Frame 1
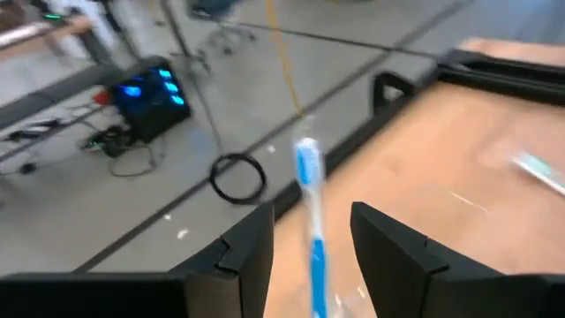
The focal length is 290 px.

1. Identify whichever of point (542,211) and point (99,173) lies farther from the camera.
point (99,173)
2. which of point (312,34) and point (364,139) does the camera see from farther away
point (312,34)
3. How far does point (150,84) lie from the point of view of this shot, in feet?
6.7
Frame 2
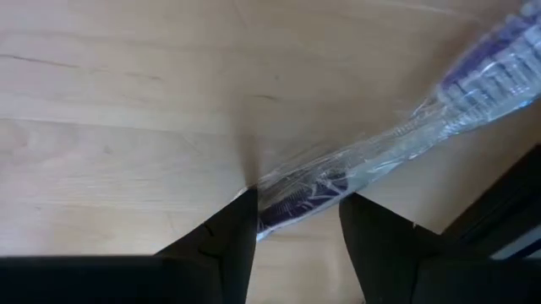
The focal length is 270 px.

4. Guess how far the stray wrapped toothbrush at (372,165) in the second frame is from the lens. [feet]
0.3
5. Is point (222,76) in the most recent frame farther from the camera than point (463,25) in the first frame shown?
No.
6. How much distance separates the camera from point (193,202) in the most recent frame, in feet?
0.4
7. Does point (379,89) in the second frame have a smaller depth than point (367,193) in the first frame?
Yes.
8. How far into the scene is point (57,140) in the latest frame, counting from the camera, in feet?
0.3
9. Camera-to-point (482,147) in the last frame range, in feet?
0.3
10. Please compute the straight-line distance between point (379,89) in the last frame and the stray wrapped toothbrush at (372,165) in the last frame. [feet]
0.1
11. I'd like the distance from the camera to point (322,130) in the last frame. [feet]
0.3
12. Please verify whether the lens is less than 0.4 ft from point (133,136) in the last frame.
Yes.
